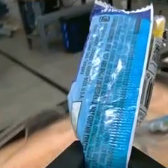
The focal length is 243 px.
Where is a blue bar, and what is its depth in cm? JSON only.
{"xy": [113, 85], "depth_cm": 10.0}
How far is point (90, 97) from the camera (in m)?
0.102
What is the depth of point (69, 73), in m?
2.854
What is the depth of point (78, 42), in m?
3.354
